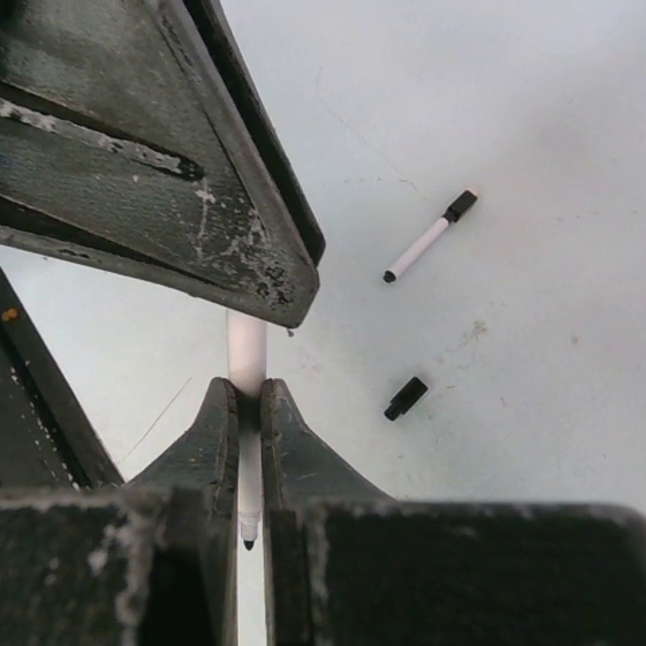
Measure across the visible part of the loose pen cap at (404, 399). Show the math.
Real span ≈ 3.5 cm
Endpoints: (387, 418), (422, 381)
Span in pixels = sqrt((422 - 387)^2 + (418 - 381)^2) = 51 px
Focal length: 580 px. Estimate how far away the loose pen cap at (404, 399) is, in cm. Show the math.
Distance from the camera = focal length * real span / span in pixels = 580 * 3.5 / 51 = 39.8 cm
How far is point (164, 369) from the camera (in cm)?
40.5
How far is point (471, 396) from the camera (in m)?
0.40
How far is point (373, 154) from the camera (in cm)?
48.3
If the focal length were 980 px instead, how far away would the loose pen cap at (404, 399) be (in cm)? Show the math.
Distance from the camera = focal length * real span / span in pixels = 980 * 3.5 / 51 = 67.3 cm
